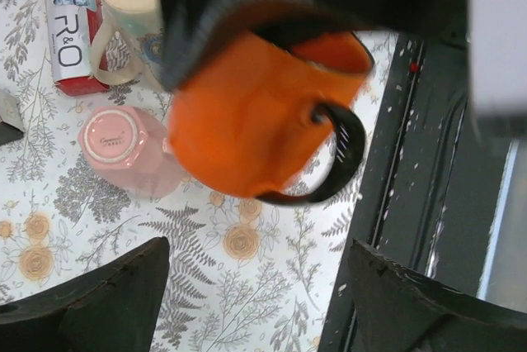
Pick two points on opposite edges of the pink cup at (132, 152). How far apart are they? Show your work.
Real span ≈ 7.1 cm
Edges: (114, 184), (153, 117)
Span in the image = √((153 − 114)² + (184 − 117)²) = 78 px
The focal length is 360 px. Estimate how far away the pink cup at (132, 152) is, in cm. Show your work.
Depth = focal length × real span ÷ span in the image = 360 × 7.1 ÷ 78 = 32.8 cm
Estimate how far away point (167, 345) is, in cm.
39.2
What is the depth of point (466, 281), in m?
0.394
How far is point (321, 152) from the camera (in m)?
0.415
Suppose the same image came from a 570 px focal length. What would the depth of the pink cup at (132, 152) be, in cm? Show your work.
Depth = focal length × real span ÷ span in the image = 570 × 7.1 ÷ 78 = 51.9 cm
